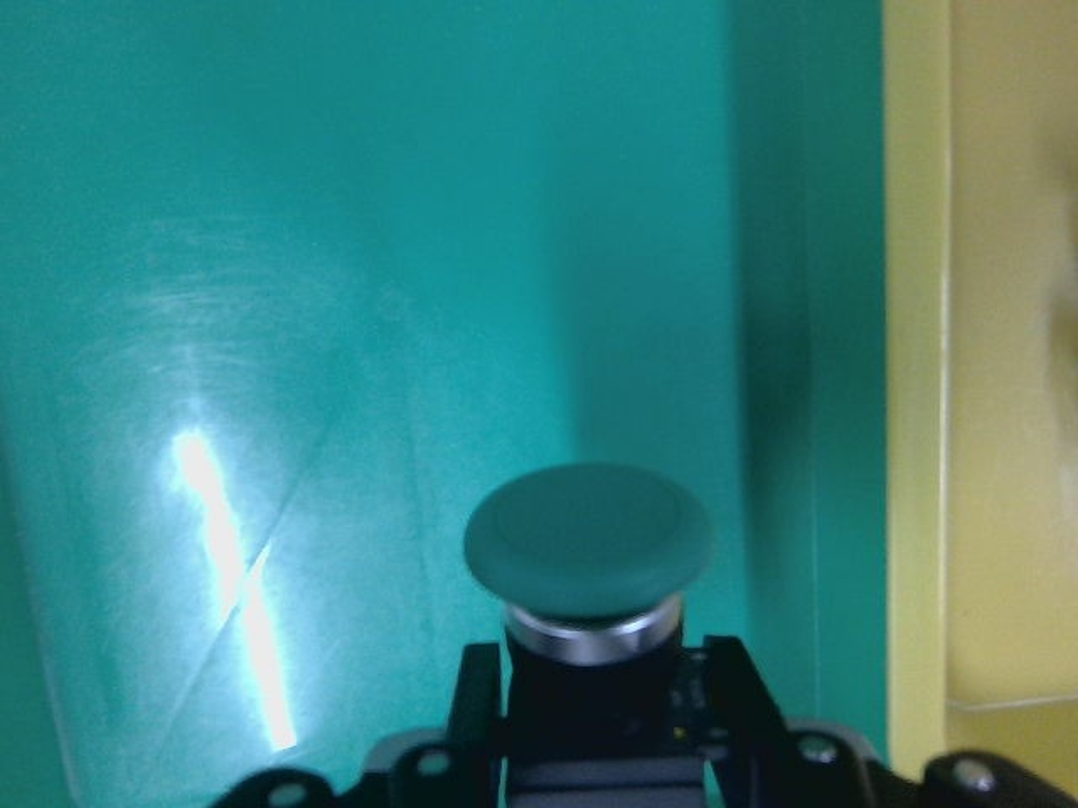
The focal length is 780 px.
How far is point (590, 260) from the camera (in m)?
0.198
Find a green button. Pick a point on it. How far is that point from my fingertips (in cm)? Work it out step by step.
Where the fingertips would meet: pixel (600, 686), depth ≈ 16.0 cm
Green button: pixel (590, 539), depth ≈ 12.9 cm
Ahead = object depth - fingertip depth = 12.9 - 16.0 = -3.1 cm
Right of the fingertips ≈ -0.4 cm
Down from the fingertips ≈ -3.5 cm
Total distance = √(ahead² + right² + down²) = √((-3.1)² + (-0.4)² + (-3.5)²) = 4.7 cm
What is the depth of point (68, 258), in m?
0.194
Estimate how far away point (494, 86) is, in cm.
19.0
